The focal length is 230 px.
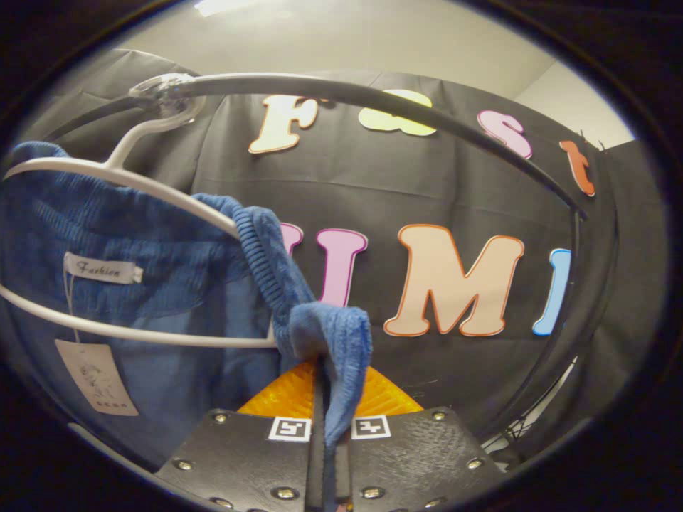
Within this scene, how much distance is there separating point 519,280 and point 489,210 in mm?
230

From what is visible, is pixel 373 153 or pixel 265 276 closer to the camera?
pixel 265 276

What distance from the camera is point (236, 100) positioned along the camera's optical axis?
0.683 metres

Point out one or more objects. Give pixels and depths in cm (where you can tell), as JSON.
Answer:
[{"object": "paper swing tag", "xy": [95, 377]}, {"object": "rail", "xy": [413, 116], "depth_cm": 12.1}, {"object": "sewn neck label", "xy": [102, 269]}]

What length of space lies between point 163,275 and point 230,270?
0.139 feet

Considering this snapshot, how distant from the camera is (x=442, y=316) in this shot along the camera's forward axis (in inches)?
20.00

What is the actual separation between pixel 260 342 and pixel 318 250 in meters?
0.457

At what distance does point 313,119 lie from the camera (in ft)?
1.991

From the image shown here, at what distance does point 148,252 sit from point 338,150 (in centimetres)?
60.4

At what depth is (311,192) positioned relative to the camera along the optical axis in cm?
58.4

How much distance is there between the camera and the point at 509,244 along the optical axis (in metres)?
0.474

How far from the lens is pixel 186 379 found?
0.089 m

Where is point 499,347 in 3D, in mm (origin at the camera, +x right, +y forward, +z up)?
(455, 482, -288)

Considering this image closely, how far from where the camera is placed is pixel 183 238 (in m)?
0.109

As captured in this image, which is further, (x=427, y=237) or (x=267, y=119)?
(x=267, y=119)

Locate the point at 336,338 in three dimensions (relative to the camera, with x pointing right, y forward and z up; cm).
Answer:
(-0.1, 8.2, -3.6)

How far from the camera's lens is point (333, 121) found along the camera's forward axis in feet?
1.956

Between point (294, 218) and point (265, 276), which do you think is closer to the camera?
point (265, 276)
